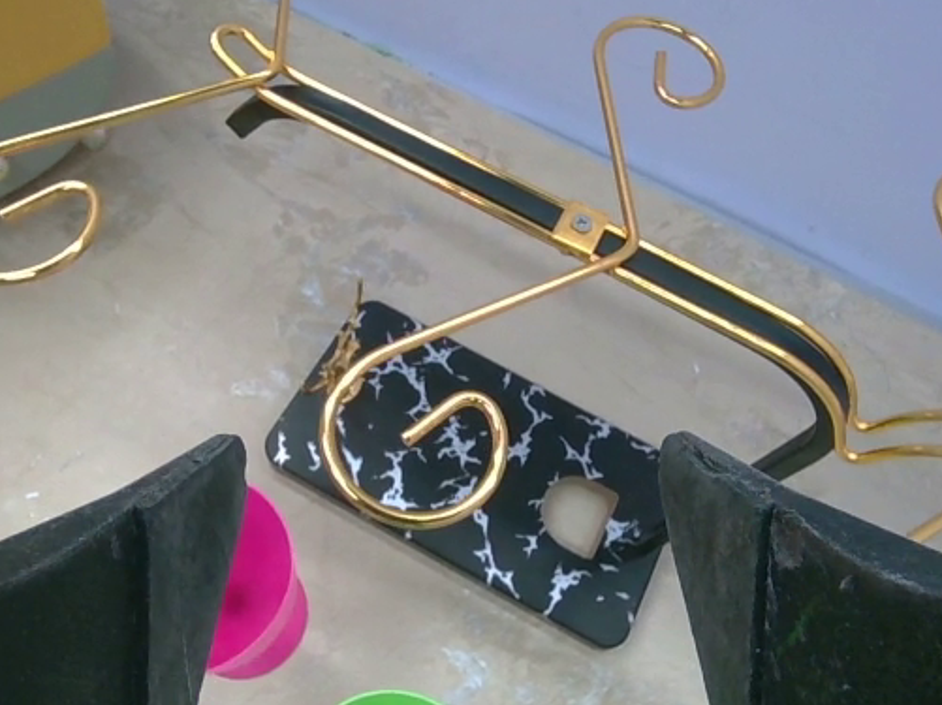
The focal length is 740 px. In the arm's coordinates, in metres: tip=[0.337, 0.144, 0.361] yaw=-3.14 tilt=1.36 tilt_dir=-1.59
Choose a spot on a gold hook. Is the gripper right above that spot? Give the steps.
Gold hook: at (442, 517)
Where the gripper would land: (423, 525)
Offset right in the picture ≈ 0.006 m
Offset up in the picture ≈ 0.002 m
Picture right, in the arm's axes = (cos(yaw), sin(yaw)) = (cos(-3.14), sin(-3.14)) = (-1.000, -0.002)
Picture up, in the arm's axes = (-sin(yaw), cos(yaw)) = (0.002, -1.000)
Move = offset right × picture right + offset up × picture up = 0.006 × (-1.000, -0.002) + 0.002 × (0.002, -1.000) = (-0.006, -0.002) m
Target = tip + move = (0.337, 0.144) + (-0.006, -0.002) = (0.331, 0.142) m
Distance to move = √((-0.006)² + (-0.002)²) = 0.006 m
Lined up (within 0.02 m)? 0.006 < 0.02, so yes
